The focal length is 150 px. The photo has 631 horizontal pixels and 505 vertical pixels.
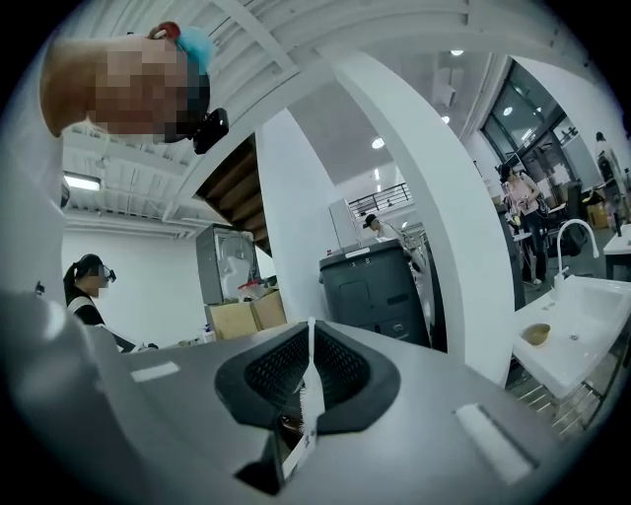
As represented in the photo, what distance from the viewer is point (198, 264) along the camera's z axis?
1526mm

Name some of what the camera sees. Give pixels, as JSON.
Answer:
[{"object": "thin white brush", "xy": [311, 393]}]

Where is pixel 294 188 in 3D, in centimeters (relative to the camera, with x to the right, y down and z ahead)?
(-19.5, -56.8, 130.2)

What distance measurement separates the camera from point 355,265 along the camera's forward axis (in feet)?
2.648

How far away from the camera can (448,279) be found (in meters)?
0.439

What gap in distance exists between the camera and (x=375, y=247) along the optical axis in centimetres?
73.9

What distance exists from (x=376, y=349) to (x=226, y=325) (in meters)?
1.111

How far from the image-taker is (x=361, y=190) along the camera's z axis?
5566 mm

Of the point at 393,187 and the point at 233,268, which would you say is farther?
the point at 393,187

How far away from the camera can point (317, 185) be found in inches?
78.54

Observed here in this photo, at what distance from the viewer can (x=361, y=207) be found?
5.391m

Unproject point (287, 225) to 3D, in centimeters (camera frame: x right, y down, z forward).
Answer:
(-19.9, -18.0, 103.3)

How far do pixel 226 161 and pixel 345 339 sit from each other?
2.182 meters

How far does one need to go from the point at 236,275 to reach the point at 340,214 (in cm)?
153.0

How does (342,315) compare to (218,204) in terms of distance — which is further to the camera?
(218,204)

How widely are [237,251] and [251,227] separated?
758 mm

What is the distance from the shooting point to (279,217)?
976mm

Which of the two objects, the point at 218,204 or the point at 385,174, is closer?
the point at 218,204
